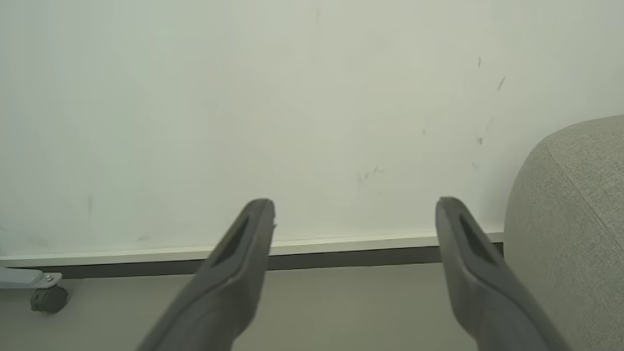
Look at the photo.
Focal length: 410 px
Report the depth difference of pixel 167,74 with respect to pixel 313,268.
About -5.2 inches.
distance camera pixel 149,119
About 29.6 inches.
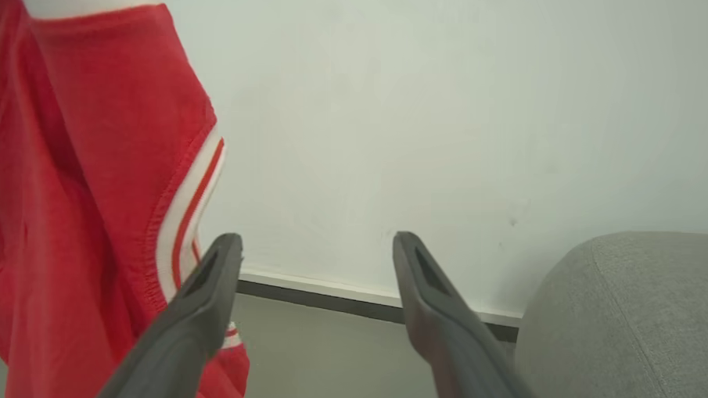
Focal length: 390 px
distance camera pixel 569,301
About 16.3 inches.
